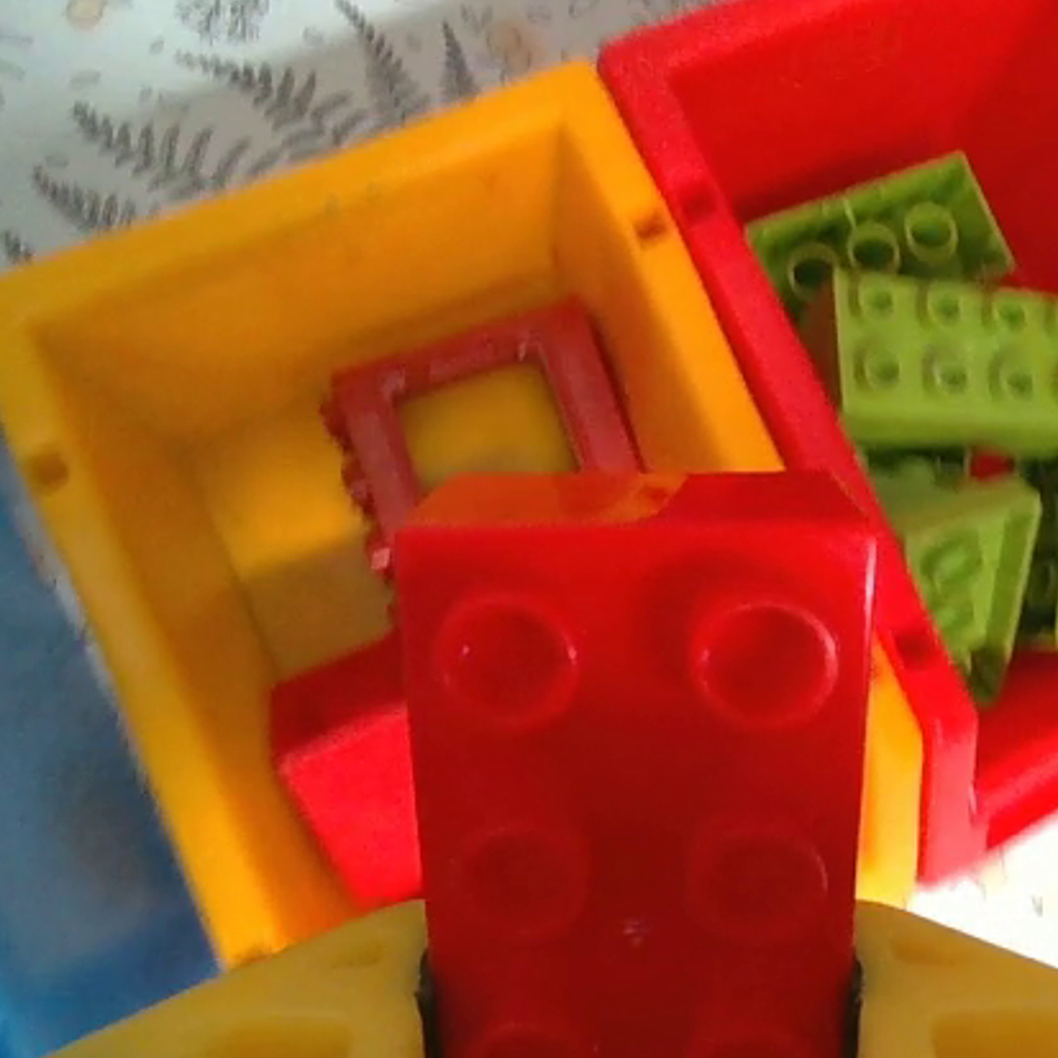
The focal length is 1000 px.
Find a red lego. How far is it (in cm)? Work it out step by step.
Position in the image: (641, 646)
Opposite edges: (421, 838), (854, 838)
Apparent size = 854 − 421 = 433 px
Actual size ≈ 3.0 cm
Distance = focal length × actual size ÷ apparent size = 1000 × 3.0 ÷ 433 = 6.9 cm
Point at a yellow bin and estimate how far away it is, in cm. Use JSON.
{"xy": [157, 359], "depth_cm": 19.3}
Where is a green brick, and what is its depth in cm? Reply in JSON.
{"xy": [920, 224], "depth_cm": 24.5}
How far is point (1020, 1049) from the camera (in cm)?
6.8
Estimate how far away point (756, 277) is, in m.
0.18
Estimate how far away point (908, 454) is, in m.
0.23
